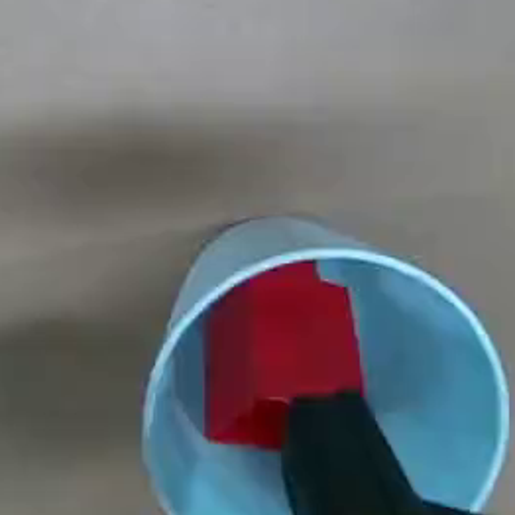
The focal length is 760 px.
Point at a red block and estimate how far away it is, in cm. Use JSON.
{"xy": [282, 343], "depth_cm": 18.9}
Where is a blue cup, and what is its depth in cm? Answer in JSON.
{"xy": [435, 382], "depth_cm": 17.9}
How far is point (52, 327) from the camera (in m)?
0.239
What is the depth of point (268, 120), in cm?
23.2
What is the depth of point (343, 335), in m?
0.193
